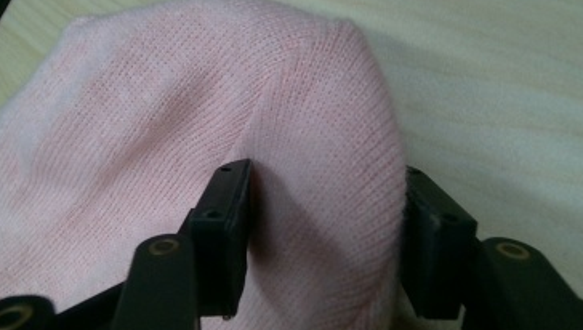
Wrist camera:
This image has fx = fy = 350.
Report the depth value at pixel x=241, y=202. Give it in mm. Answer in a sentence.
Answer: The camera is separated from pixel x=241, y=202 by 78 millimeters.
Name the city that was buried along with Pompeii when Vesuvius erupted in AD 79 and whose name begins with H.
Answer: The city was Herculaneum.
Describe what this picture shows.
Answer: A black two-fingered gripper is positioned around a soft pink knitted item resting on a light wood-grain surface.
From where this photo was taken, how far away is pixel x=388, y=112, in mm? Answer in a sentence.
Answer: The z-distance from the camera to pixel x=388, y=112 is 82 millimeters.
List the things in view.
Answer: A pink knitted fabric item, two black gripper fingers and a light wood-grain surface.
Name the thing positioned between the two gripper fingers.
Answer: Pink knitted fabric item
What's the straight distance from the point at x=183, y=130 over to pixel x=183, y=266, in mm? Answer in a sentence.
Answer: In the real scene, the point at x=183, y=130 and pixel x=183, y=266 are separated by 52 millimeters, point to point.
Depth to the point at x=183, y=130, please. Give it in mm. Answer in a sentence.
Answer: In this image, the depth of the point at x=183, y=130 is roughly 103 millimeters.
